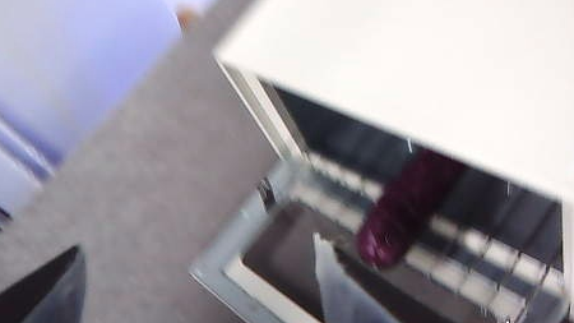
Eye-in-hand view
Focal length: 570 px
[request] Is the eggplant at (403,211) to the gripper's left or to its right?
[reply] Right, I think.
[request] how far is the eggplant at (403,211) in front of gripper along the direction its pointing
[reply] Something like 27.9 centimeters.
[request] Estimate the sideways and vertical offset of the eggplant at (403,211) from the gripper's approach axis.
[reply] It's 15.1 centimeters right and 13.2 centimeters down.
